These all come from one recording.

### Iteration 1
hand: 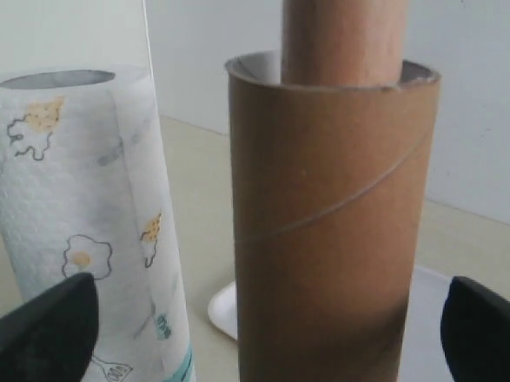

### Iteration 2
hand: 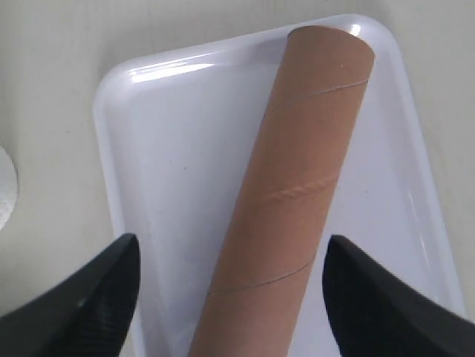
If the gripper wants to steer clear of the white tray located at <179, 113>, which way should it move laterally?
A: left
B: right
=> B: right
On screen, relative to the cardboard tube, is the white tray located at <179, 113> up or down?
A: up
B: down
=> A: up
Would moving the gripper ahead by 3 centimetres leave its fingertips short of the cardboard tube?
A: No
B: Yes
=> B: Yes
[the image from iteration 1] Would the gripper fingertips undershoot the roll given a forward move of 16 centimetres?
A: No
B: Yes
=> A: No
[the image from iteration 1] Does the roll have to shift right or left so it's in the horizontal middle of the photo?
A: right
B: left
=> A: right
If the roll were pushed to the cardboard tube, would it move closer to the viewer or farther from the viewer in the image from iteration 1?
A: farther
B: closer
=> B: closer
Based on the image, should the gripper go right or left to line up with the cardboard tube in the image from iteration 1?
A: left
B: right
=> B: right
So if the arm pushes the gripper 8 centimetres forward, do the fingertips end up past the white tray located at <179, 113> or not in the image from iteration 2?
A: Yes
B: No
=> B: No
